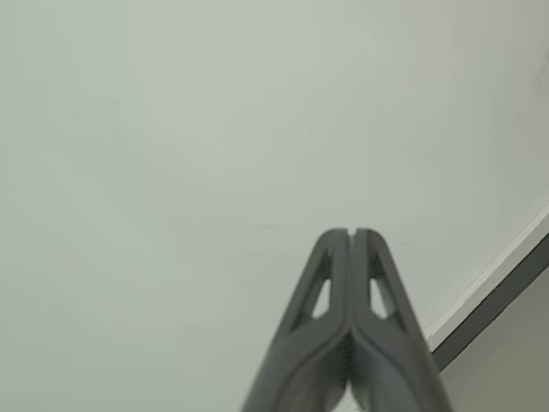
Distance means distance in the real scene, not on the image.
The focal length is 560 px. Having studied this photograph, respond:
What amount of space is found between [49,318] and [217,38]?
0.491 metres

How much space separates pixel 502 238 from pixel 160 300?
0.490m

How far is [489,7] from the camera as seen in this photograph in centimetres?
57.9

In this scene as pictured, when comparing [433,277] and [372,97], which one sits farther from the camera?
[433,277]

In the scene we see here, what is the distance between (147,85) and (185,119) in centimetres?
5.6

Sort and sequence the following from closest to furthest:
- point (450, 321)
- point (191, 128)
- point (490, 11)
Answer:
point (490, 11) → point (191, 128) → point (450, 321)

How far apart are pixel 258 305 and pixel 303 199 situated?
0.624ft

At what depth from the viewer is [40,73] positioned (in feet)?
2.180

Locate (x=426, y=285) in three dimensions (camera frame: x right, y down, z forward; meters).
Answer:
(0.217, 0.114, 0.775)

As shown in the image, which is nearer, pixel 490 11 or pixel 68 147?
pixel 490 11

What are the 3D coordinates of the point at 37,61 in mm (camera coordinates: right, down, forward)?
(-259, -159, 656)

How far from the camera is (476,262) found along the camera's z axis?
0.753 metres

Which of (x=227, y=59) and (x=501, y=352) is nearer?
(x=227, y=59)

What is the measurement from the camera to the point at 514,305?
0.778 metres

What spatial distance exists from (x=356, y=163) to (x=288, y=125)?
9.7cm

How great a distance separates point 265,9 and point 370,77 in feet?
0.448

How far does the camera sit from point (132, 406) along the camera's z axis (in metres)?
0.943

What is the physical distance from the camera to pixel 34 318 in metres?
0.856

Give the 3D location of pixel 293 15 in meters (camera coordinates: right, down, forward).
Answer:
(0.021, -0.205, 0.603)

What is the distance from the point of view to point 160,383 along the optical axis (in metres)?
0.911

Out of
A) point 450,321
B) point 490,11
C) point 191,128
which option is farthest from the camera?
point 450,321

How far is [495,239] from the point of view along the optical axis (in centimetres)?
73.0

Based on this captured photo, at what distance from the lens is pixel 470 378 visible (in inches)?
31.29
